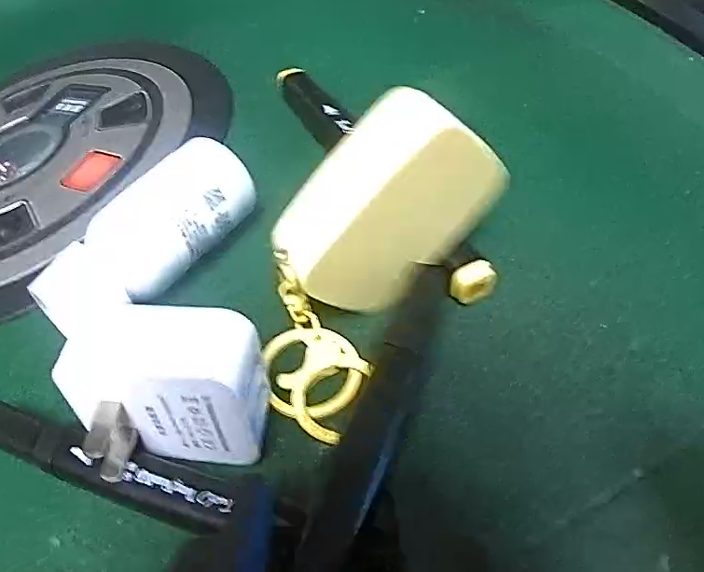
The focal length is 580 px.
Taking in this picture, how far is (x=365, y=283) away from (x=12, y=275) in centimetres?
14.4

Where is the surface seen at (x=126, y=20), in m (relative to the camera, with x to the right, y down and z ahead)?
(-0.159, -0.195, 0.362)

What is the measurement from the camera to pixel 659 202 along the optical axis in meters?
0.215

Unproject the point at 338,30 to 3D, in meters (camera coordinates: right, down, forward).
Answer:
(-0.006, -0.152, 0.319)

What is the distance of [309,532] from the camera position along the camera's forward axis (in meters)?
0.120

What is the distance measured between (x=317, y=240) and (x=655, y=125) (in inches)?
7.97

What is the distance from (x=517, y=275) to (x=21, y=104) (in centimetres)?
29.5

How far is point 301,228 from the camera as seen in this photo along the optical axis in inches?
6.01

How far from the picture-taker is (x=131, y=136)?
0.257 meters

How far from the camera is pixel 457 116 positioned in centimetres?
25.4

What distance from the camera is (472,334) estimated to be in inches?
6.90

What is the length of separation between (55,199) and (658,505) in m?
0.257

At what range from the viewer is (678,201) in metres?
0.215

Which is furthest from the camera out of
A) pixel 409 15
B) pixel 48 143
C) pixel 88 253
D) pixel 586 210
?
pixel 409 15

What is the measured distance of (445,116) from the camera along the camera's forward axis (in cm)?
14.3

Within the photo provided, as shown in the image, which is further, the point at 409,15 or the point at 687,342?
the point at 409,15

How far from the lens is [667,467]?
14.3 centimetres

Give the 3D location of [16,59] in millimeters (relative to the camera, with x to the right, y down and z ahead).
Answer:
(-242, -173, 348)

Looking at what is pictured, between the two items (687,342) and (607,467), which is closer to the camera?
(607,467)

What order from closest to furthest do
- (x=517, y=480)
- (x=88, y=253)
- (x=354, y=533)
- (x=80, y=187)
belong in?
(x=354, y=533) → (x=517, y=480) → (x=88, y=253) → (x=80, y=187)

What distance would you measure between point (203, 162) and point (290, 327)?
0.063 meters

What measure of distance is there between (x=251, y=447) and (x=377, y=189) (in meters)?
0.073

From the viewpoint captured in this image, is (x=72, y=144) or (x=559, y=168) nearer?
(x=559, y=168)
